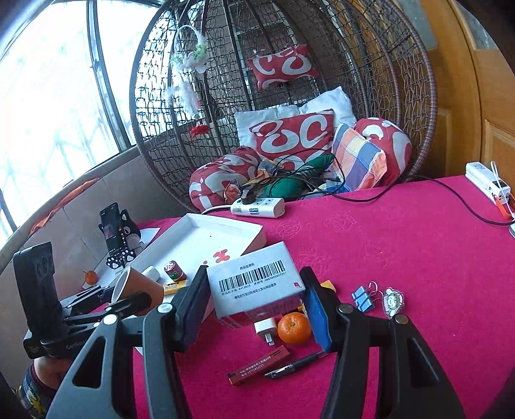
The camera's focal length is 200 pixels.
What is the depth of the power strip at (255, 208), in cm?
49.5
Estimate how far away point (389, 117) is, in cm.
52.4
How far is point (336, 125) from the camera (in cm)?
73.2
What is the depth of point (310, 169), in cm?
63.8
